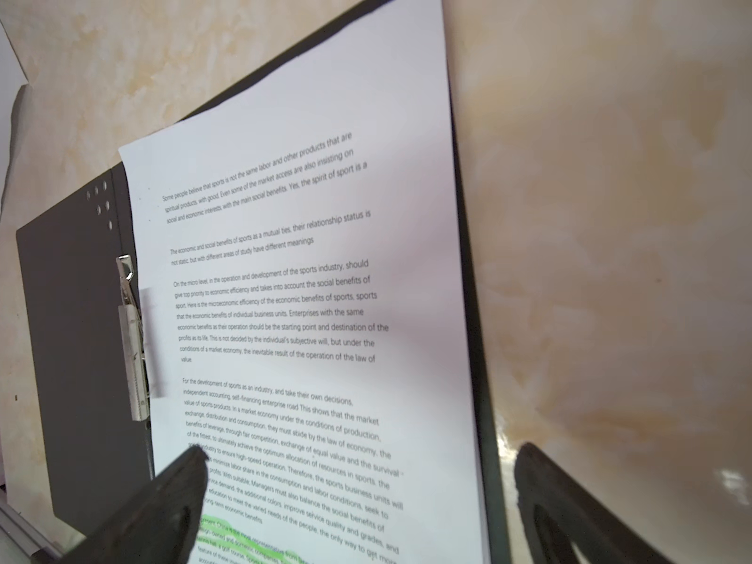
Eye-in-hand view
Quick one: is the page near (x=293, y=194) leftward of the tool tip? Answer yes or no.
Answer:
yes
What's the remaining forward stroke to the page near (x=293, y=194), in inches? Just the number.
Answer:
3.5
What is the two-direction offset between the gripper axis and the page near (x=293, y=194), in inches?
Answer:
left 1.1 and up 2.2
